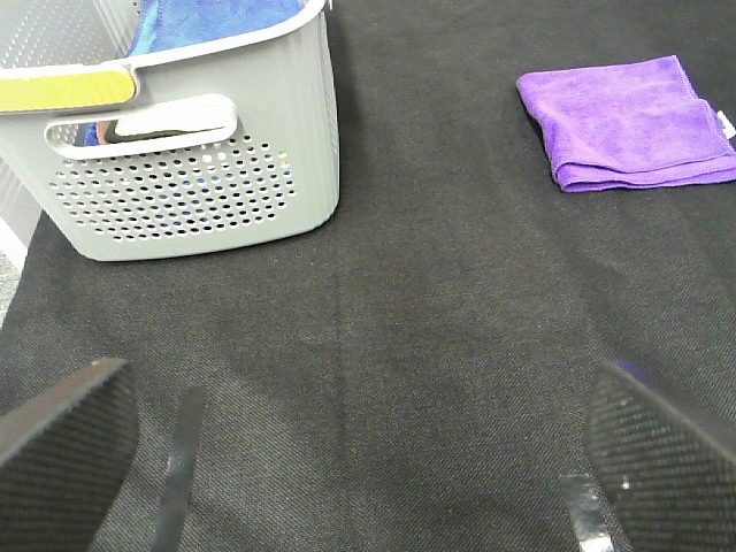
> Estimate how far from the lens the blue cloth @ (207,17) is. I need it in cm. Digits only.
55
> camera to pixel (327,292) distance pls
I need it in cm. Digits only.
41
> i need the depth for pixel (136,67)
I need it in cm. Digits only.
30
